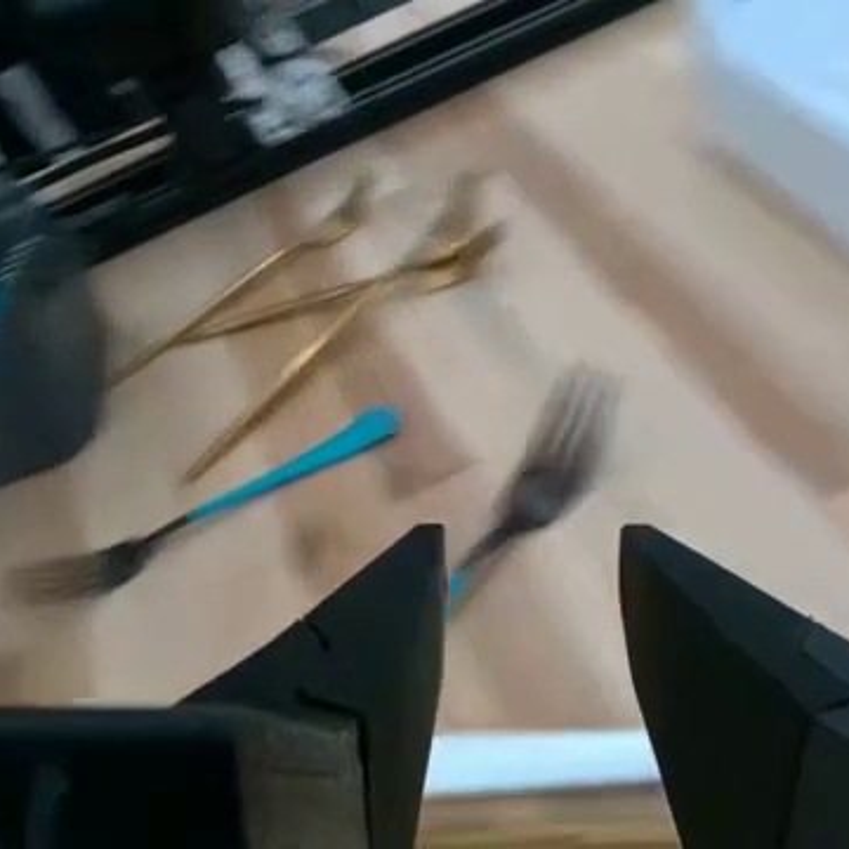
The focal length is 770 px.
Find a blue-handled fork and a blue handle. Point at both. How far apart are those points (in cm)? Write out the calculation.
Blue-handled fork: pixel (86, 576), depth ≈ 32.4 cm
Blue handle: pixel (373, 428), depth ≈ 33.4 cm
Gap in the image plane ≈ 13.7 cm
Depth gap = 33.4 − 32.4 = 1.0 cm
Straight-line distance = √(gap in the image plane² + depth gap²) = √(13.7² + 1.0²) = 13.7 cm
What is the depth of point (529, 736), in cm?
22.8
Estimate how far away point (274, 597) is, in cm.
29.3
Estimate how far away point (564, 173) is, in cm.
42.1
